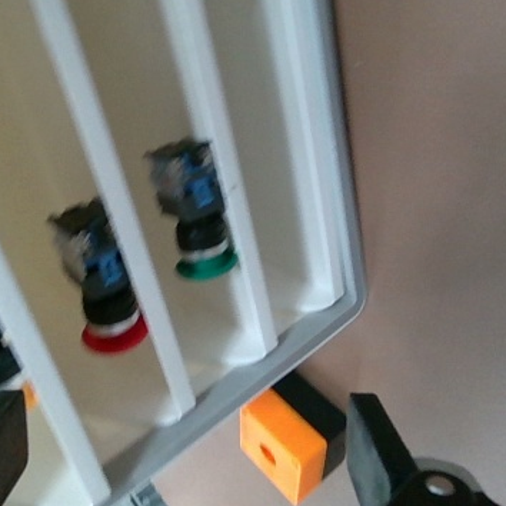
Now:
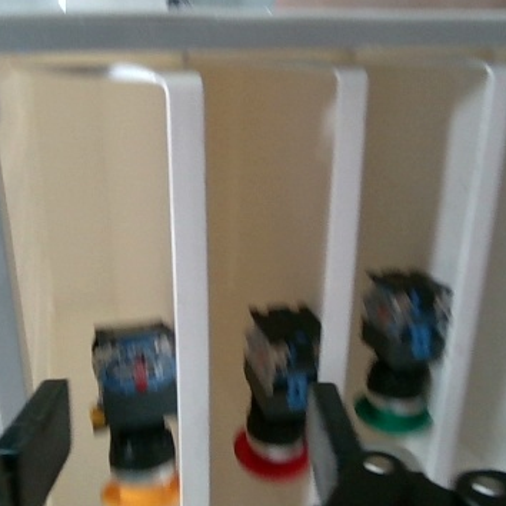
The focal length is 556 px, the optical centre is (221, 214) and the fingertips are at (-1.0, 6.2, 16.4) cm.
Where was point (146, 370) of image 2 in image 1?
out of view
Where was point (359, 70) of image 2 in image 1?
out of view
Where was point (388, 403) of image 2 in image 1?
[201, 255]
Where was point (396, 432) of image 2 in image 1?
[214, 275]
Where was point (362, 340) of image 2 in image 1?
[163, 213]
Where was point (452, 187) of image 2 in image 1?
[180, 55]
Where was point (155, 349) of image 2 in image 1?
out of view
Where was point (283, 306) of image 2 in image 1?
[77, 205]
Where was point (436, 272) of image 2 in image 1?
[197, 132]
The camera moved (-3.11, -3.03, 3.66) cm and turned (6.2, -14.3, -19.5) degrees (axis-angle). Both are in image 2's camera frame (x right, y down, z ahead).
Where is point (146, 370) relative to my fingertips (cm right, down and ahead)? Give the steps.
In image 1: out of view, so can't triangulate
Estimated depth ≈ 23.4 cm
Right of the camera = (x - centre x) * depth / focal length = (146 - 221) * 23.4 / 556 = -3.2 cm
Down from the camera = (y - centre y) * depth / focal length = (370 - 214) * 23.4 / 556 = 6.6 cm
From the fingertips = (right, down, depth) - fingertips = (-3.2, 6.6, 23.4) - (-1.0, 6.2, 16.4) = (-2.2, 0.4, 7.0) cm
Between the fingers? no
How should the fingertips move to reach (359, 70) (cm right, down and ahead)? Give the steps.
In image 1: out of view, so can't triangulate
Estimated depth ≈ 20.1 cm
Right of the camera = (x - centre x) * depth / focal length = (359 - 221) * 20.1 / 556 = 5.0 cm
Down from the camera = (y - centre y) * depth / focal length = (70 - 214) * 20.1 / 556 = -5.2 cm
From the fingertips = (right, down, depth) - fingertips = (5.0, -5.2, 20.1) - (-1.0, 6.2, 16.4) = (6.0, -11.4, 3.7) cm
Between the fingers? no
